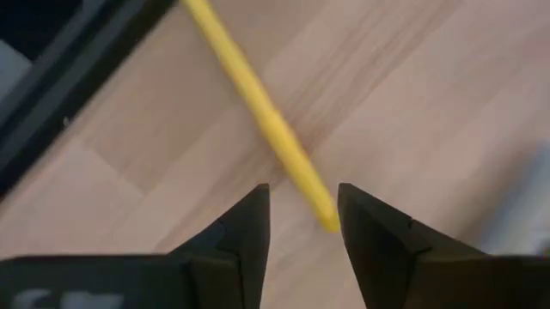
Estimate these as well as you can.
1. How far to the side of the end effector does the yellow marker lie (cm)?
Around 0.9 centimetres left.
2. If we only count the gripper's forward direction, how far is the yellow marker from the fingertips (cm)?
It's 2.9 centimetres.
